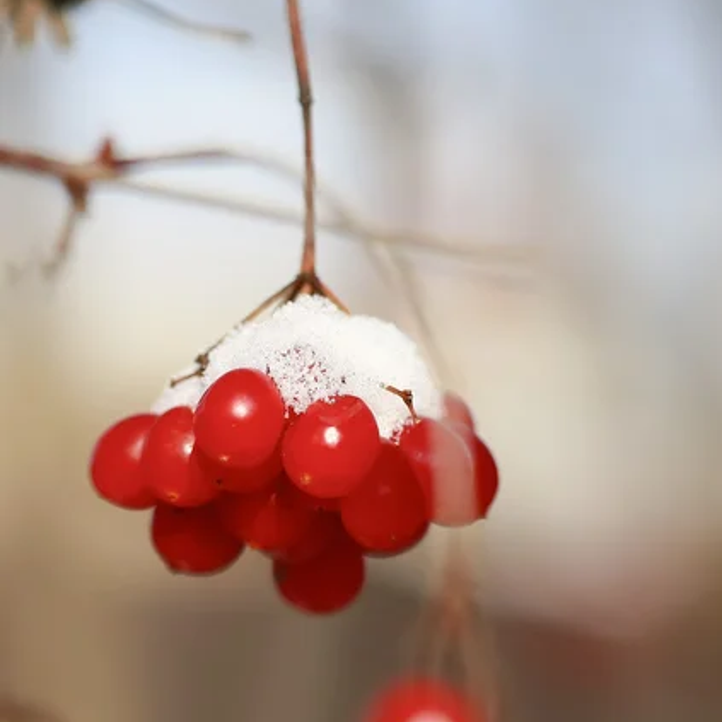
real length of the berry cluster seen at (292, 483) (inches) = 1.4
